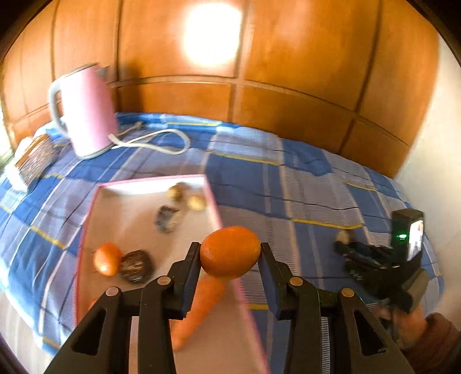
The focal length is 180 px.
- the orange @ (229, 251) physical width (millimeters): 38
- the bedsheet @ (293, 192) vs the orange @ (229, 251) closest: orange
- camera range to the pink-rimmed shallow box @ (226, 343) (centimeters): 14.3
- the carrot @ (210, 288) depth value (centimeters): 16.3
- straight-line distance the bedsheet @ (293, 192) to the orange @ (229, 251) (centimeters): 27.9
